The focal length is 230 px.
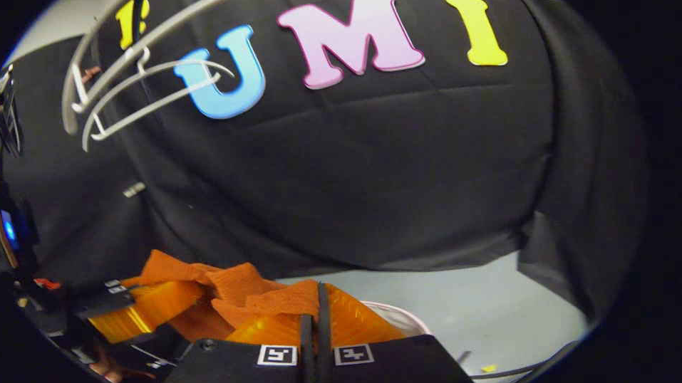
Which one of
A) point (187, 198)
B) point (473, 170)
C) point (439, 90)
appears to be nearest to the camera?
point (439, 90)

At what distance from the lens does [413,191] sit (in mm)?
693

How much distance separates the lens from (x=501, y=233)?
2.658ft

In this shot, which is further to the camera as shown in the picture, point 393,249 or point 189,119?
point 393,249

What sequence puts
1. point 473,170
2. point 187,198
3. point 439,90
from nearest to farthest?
1. point 439,90
2. point 473,170
3. point 187,198

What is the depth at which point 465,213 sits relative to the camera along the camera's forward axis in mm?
739

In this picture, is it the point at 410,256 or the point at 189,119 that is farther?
the point at 410,256

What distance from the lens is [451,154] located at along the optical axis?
617 mm

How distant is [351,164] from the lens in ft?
2.133

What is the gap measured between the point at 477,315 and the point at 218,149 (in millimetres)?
1244

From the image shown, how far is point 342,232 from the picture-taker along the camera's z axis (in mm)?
798

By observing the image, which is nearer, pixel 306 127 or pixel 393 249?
pixel 306 127

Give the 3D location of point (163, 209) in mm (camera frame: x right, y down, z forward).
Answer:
(-769, 104, 776)

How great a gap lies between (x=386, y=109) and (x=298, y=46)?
0.300m

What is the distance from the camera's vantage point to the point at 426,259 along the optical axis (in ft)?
2.915

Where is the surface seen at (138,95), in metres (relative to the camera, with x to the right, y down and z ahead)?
(-0.790, -0.432, 0.552)

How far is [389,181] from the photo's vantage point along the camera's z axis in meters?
0.674

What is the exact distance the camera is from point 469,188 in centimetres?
68.0

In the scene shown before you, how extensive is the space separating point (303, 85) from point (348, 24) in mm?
227

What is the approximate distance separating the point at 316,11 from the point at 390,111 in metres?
0.370

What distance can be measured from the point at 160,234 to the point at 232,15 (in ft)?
3.583

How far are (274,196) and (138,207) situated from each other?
2.340 feet

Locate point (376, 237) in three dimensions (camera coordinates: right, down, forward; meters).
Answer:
(0.132, 0.189, 0.808)
